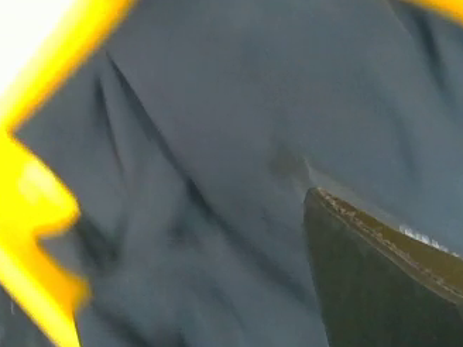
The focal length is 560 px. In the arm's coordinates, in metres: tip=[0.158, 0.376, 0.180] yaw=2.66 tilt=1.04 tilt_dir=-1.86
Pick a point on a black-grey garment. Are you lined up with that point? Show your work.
Black-grey garment: pixel (259, 62)
Spot straight below the gripper: (226, 206)
Error right in the image: about 0.017 m
Error up in the image: about 0.067 m
Image right, in the arm's axes = (cos(yaw), sin(yaw)) = (cos(2.66), sin(2.66)) = (-0.886, 0.463)
Image up, in the arm's axes = (-sin(yaw), cos(yaw)) = (-0.463, -0.886)
Move = error right * image right + error up * image up = 0.017 * (-0.886, 0.463) + 0.067 * (-0.463, -0.886) = (-0.046, -0.051) m
New position = tip + move = (0.158, 0.376) + (-0.046, -0.051) = (0.112, 0.325) m
Distance to move = sqrt((-0.046)^2 + (-0.051)^2) = 0.069 m
Lined up (within 0.02 m)? 0.069 >= 0.02, so no
